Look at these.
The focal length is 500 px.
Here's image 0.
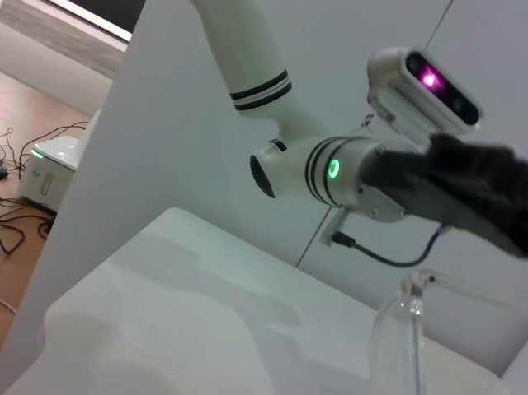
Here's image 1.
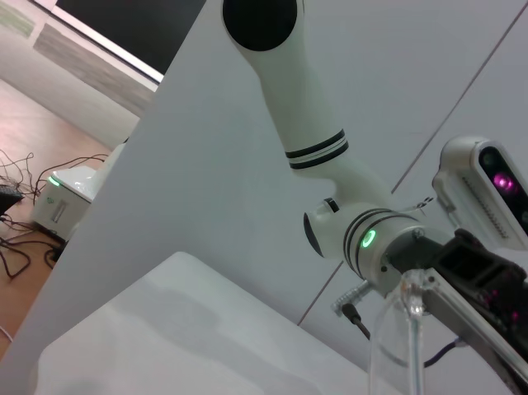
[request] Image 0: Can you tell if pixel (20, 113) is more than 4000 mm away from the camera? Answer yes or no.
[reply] No.
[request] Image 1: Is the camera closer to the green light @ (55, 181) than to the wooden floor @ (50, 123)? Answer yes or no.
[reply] Yes.
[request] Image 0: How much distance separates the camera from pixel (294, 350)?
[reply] 562 mm.
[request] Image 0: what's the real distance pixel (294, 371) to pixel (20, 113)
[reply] 3215 mm.
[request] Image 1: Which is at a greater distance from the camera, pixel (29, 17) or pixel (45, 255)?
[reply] Pixel (29, 17).
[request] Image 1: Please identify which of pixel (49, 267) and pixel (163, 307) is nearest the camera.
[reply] Pixel (163, 307).
